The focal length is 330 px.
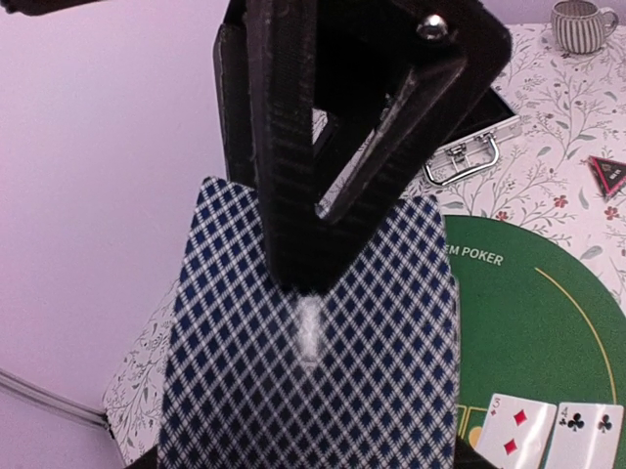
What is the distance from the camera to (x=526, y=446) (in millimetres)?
193

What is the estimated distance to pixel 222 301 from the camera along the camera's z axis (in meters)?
0.068

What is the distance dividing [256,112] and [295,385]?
0.055 meters

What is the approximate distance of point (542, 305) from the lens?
25.6 cm

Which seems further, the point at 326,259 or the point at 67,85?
the point at 67,85

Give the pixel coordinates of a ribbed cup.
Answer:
[582, 24]

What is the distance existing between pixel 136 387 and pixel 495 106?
0.748 metres

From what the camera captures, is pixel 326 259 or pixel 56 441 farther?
pixel 56 441

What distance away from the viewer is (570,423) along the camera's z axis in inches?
7.11

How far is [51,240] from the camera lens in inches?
17.90

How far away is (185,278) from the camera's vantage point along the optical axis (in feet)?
0.224

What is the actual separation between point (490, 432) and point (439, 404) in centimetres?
24.8

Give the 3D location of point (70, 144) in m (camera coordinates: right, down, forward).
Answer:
(-0.404, -0.146, 0.451)

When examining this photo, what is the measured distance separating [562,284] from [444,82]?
29.3 cm

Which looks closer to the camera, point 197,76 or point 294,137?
point 294,137

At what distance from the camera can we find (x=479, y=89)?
0.222 feet

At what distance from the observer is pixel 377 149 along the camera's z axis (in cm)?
7.2

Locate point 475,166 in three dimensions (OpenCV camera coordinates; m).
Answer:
(0.213, -0.082, 0.389)
